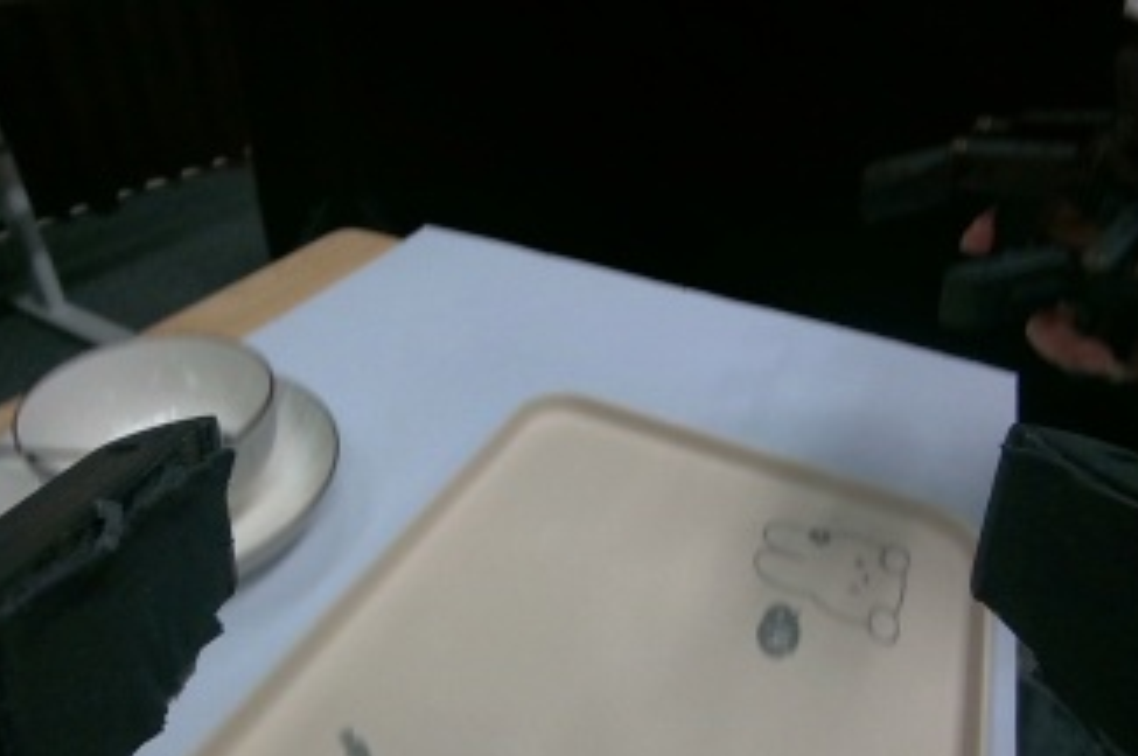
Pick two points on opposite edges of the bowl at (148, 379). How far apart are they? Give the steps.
Real size ≈ 11.8 cm
Edges: (34, 388), (275, 432)
Size in the image = √((275 − 34)² + (432 − 388)²) = 245 px
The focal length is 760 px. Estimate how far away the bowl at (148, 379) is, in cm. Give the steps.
Distance = focal length × real size ÷ size in the image = 760 × 11.8 ÷ 245 = 36.6 cm
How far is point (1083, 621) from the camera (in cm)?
7.6
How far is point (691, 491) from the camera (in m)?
0.42
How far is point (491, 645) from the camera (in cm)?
33.6
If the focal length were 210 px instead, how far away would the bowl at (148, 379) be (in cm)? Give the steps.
Distance = focal length × real size ÷ size in the image = 210 × 11.8 ÷ 245 = 10.1 cm
